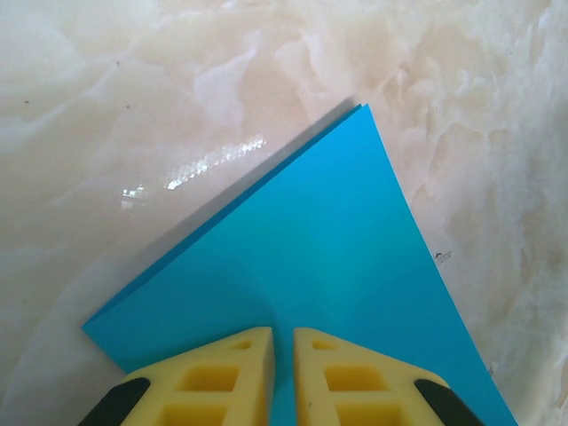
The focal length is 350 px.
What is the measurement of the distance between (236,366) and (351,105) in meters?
0.082

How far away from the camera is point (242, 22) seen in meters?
0.088

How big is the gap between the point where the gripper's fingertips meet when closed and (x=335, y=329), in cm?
2.2

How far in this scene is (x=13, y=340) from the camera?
64 mm

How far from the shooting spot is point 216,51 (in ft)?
0.277

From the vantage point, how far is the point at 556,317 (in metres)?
0.202

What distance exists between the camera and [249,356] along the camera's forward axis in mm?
73

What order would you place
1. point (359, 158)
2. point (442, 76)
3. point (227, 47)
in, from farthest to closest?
point (442, 76) > point (359, 158) > point (227, 47)

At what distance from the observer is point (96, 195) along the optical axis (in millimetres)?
71

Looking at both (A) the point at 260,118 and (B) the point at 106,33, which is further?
(A) the point at 260,118

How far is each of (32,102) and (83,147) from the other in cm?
1.1

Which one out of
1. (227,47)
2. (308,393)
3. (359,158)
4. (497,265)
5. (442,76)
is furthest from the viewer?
(497,265)

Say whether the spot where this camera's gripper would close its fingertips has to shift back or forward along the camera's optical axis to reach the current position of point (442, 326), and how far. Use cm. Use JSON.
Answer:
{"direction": "forward", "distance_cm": 4.5}

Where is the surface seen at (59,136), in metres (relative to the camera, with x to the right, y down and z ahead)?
(-0.042, -0.015, 0.067)

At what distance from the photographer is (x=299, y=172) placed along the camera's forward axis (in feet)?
0.319

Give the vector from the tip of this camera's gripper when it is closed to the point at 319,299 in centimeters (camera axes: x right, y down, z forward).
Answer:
(1.1, -1.0, 0.9)

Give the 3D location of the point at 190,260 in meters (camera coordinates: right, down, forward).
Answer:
(-0.020, 0.010, 0.081)

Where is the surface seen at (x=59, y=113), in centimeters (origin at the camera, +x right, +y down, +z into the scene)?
(-4.2, -2.0, 6.7)

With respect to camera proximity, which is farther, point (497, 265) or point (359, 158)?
point (497, 265)

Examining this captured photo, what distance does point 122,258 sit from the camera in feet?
0.242

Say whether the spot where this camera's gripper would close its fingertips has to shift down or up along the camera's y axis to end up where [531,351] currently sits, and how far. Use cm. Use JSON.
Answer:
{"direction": "down", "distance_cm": 3.9}

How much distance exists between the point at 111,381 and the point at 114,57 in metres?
0.068

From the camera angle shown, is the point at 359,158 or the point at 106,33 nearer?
the point at 106,33

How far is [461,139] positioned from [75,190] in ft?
0.462

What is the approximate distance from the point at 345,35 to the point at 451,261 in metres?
0.096

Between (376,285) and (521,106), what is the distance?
0.428ft

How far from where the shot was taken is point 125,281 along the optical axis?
0.074 metres
